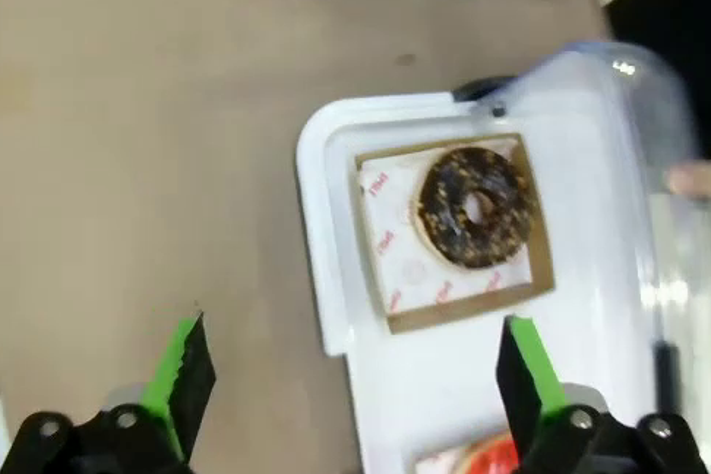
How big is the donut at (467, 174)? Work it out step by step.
Physical span ≈ 9.2 cm
Edge pixels: (432, 164), (517, 249)
Span in pixels = √((517 - 432)² + (249 - 164)²) = 120 px
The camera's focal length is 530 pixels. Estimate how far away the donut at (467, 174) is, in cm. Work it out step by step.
Depth = focal length × physical span / span in pixels = 530 × 9.2 / 120 = 40.6 cm
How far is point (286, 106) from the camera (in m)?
0.402
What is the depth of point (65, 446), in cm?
8.1
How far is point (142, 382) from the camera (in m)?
0.345
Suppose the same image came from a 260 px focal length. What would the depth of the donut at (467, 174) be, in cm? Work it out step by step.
Depth = focal length × physical span / span in pixels = 260 × 9.2 / 120 = 19.9 cm
